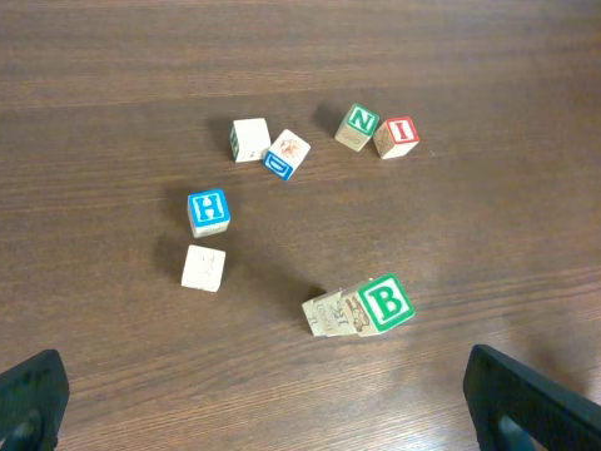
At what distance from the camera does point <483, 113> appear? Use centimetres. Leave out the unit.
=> 51.2
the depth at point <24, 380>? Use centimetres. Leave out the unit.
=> 7.5
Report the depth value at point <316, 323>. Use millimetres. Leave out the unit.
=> 349
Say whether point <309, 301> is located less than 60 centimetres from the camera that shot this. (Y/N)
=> Y
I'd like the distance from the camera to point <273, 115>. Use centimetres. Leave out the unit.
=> 42.5
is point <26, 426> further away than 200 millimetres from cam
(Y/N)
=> N
